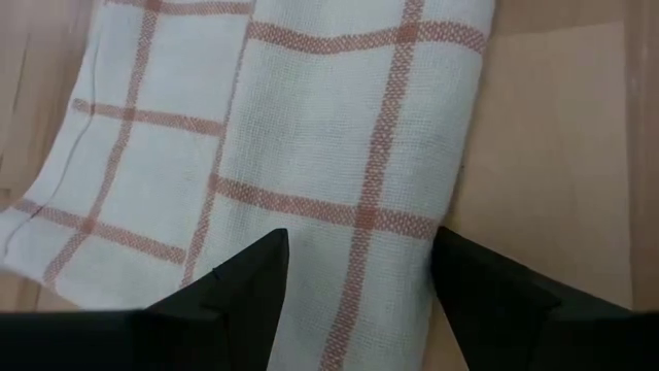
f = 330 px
Depth to the point at [301, 113], please. (Unit: centimeters) Number only.
Answer: 12.3
Depth to the point at [347, 225], please. (Unit: centimeters) Number only.
Answer: 10.9
Depth to the point at [464, 173], please. (Unit: centimeters) Number only.
Answer: 10.9
Depth to the point at [271, 29], please. (Unit: centimeters) Number only.
Answer: 12.5
Depth to the point at [462, 229], please. (Unit: centimeters) Number only.
Answer: 10.7
